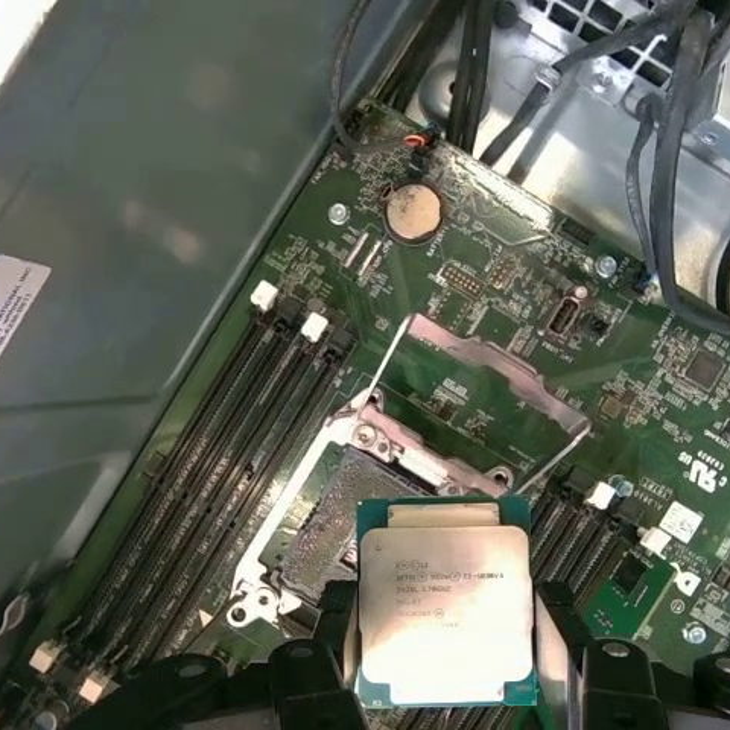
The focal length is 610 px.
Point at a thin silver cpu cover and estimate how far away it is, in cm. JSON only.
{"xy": [446, 596], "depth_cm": 15.1}
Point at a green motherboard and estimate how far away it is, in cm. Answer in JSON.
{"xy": [714, 457], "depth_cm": 22.5}
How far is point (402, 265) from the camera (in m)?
0.224
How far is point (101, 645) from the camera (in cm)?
21.7
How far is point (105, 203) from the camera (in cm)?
12.6
